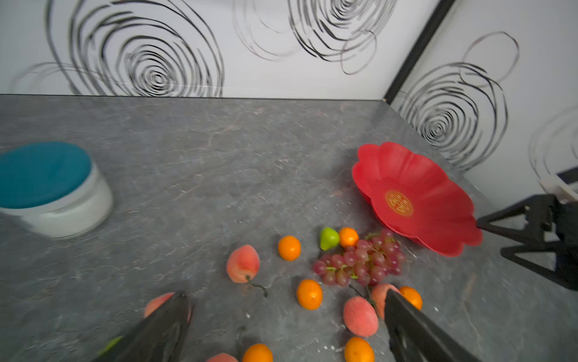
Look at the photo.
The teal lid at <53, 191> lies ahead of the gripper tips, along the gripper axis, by 12.3 centimeters.
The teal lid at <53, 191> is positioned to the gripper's left.
